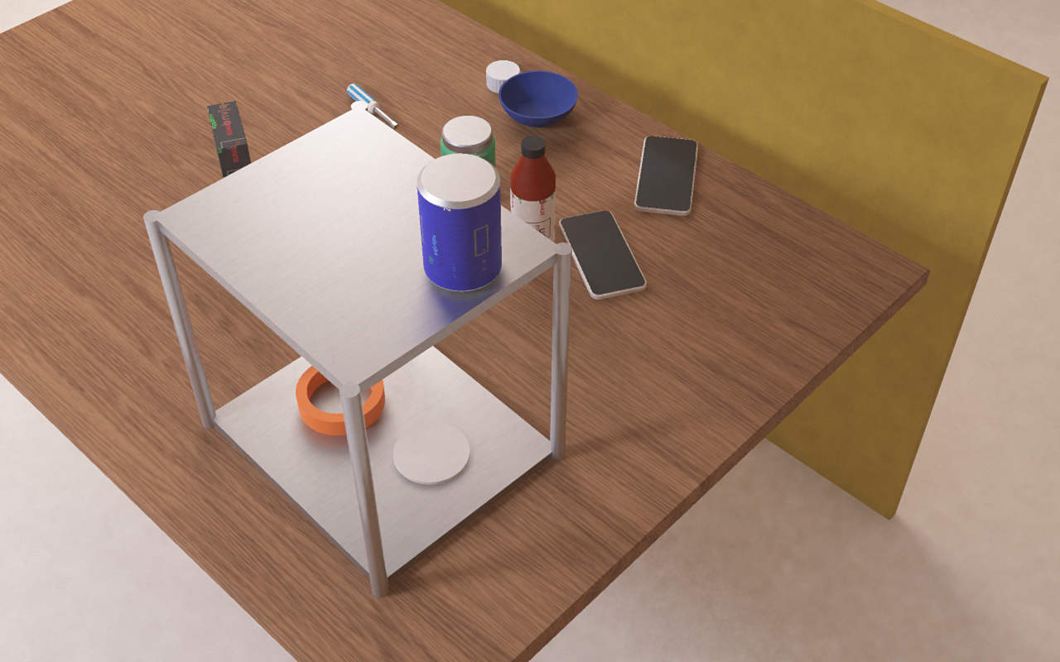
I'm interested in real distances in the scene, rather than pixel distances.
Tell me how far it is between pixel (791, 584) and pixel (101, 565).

1.17 m

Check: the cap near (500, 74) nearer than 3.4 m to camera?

Yes

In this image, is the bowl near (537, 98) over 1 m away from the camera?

Yes

